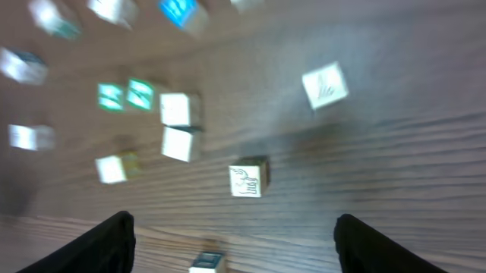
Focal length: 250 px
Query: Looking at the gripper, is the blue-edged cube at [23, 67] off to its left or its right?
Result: left
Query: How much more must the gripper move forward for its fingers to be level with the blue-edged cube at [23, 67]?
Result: ~26.3cm
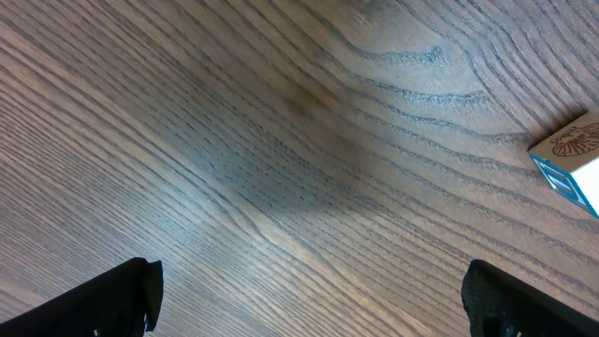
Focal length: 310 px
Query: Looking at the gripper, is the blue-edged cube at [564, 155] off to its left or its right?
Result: right
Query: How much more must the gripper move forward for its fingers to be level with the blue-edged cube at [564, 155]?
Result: ~4.8cm
